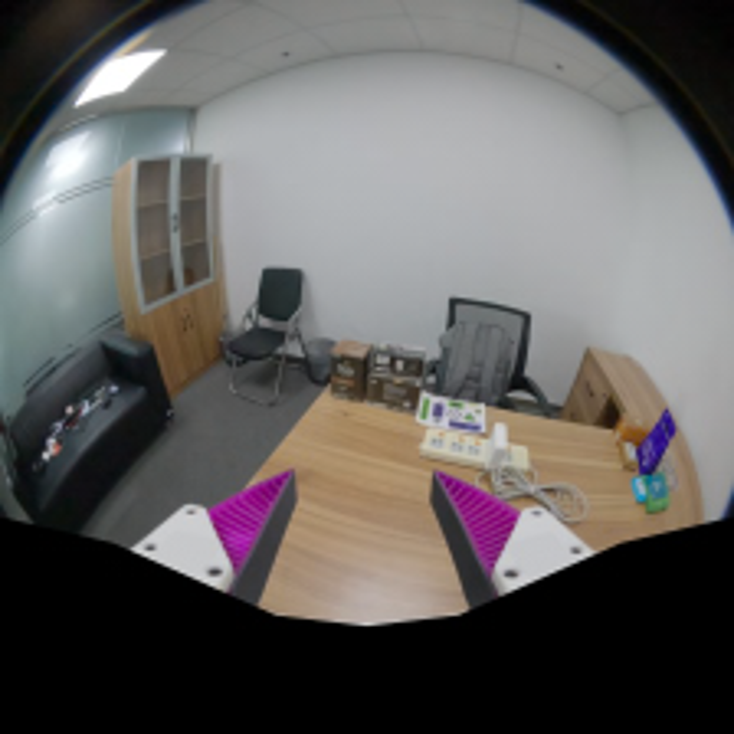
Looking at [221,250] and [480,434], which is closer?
[480,434]

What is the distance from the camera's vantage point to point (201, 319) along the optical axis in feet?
6.559

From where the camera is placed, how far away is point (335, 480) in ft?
1.866

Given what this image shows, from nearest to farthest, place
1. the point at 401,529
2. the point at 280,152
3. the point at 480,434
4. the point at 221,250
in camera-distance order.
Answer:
the point at 401,529
the point at 480,434
the point at 280,152
the point at 221,250

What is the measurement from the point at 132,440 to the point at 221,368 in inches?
44.63

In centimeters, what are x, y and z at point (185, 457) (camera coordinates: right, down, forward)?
(-109.6, 54.9, 140.3)

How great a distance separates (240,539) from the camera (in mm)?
86

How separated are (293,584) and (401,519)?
24.1 centimetres

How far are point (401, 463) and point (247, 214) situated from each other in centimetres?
204.3

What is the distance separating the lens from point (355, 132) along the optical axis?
52.45 inches

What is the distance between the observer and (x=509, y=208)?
134.4cm

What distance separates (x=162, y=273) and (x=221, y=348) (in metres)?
0.961

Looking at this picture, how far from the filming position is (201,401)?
1.859m

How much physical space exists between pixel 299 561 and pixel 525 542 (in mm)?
460

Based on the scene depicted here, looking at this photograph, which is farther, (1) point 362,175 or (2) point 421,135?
(1) point 362,175

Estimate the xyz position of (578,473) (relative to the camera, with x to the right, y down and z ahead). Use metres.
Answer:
(0.550, 0.281, 0.552)

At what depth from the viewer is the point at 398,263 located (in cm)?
172.5

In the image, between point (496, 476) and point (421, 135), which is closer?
point (496, 476)

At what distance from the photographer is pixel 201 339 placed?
205.2 cm

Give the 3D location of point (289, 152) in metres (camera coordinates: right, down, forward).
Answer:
(-0.525, -1.447, 1.484)

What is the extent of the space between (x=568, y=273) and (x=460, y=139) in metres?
1.057

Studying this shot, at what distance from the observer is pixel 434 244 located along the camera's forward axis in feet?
5.246

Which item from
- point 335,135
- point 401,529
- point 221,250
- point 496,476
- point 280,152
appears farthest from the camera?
point 221,250
